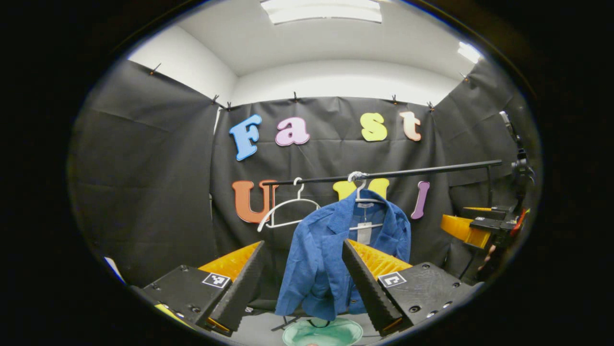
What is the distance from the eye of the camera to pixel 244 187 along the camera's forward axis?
2.726 ft

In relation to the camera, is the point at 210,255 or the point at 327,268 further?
the point at 210,255

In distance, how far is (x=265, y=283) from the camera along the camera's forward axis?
0.799 metres

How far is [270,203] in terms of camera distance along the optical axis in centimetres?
65.4

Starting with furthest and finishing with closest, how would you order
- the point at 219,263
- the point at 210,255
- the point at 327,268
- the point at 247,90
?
the point at 247,90 → the point at 210,255 → the point at 327,268 → the point at 219,263

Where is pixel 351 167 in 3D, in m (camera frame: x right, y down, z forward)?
(0.256, -0.057, 0.817)

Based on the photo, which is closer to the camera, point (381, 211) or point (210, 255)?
point (381, 211)

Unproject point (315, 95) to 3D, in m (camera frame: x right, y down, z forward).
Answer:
(0.069, -0.642, 0.932)

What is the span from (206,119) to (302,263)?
1017mm

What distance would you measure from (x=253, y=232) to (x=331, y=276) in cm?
63.6

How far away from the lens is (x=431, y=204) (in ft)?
2.355

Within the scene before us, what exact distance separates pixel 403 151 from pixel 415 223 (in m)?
0.528

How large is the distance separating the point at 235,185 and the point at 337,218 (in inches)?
26.67

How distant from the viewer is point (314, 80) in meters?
1.426

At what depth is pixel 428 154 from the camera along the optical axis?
76.2 centimetres

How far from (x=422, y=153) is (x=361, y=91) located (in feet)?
3.515

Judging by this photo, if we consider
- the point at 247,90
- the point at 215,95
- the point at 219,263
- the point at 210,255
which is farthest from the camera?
the point at 247,90

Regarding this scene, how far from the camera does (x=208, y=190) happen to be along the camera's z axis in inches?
30.07

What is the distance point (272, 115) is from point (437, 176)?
1156 millimetres

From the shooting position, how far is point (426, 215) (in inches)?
28.73

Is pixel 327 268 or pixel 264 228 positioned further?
pixel 264 228

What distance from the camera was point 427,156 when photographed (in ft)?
2.509

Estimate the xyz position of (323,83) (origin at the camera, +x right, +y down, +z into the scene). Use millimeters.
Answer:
(196, -1179, 1412)
